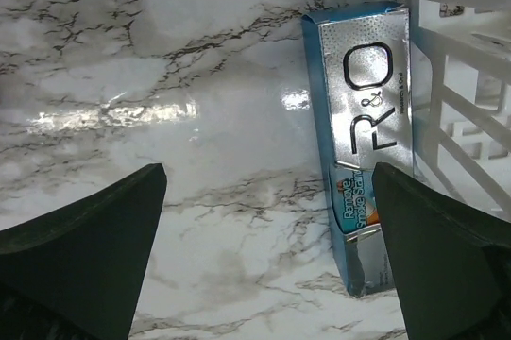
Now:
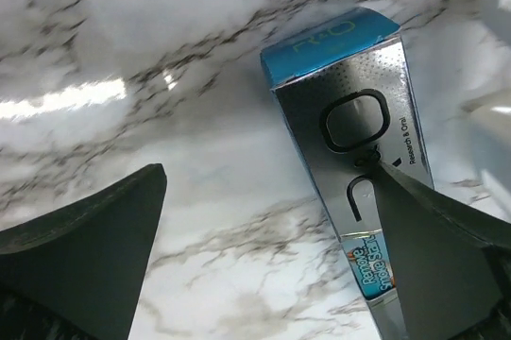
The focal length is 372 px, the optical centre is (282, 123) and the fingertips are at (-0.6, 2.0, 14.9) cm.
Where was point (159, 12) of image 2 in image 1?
[191, 11]
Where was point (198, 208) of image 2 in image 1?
[198, 166]
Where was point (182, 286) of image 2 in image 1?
[176, 236]
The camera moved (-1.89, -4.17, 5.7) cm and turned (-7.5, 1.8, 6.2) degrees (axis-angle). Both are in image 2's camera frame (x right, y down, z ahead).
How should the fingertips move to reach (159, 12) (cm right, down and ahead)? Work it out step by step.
Match in image 1: (191, 11)
Lens distortion: small
Without the rotation = (191, 11) rotated by (7.5, -1.8, -6.2) degrees = (159, -34)
Parallax in y = -34 - 12 = -46 px
Pixels from centre = -34 - 123 = -157 px
Depth = (focal length × move down - pixels from centre × move ahead) / parallax = (372 × (-4.17) - (-157) × 5.7) / (-46) = (-1551.24 - (-894.9)) / (-46) = -656.34 / (-46) = 14.3 cm
Right of the camera = (x - centre x) × depth / focal length = (159 - 282) × 14.3 / 372 = -4.7 cm
Down from the camera = (y - centre y) × depth / focal length = (12 - 123) × 14.3 / 372 = -4.3 cm
From the fingertips = (right, down, depth) - fingertips = (-4.7, -4.3, 14.3) - (-0.6, 2.0, 14.9) = (-4.1, -6.3, -0.6) cm
Between the fingers? no
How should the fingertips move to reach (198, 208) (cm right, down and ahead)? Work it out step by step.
Match in image 1: (198, 166)
Lens distortion: small
Without the rotation = (198, 166) rotated by (7.5, -1.8, -6.2) degrees = (189, 127)
Parallax in y = 127 - 208 = -81 px
Pixels from centre = 127 - 123 = 4 px
Depth = (focal length × move down - pixels from centre × move ahead) / parallax = (372 × (-4.17) - 4 × 5.7) / (-81) = (-1551.24 - 22.8) / (-81) = -1574.04 / (-81) = 19.4 cm
Right of the camera = (x - centre x) × depth / focal length = (198 - 282) × 19.4 / 372 = -4.4 cm
Down from the camera = (y - centre y) × depth / focal length = (208 - 123) × 19.4 / 372 = 4.4 cm
From the fingertips = (right, down, depth) - fingertips = (-4.4, 4.4, 19.4) - (-0.6, 2.0, 14.9) = (-3.8, 2.4, 4.5) cm
Between the fingers? no
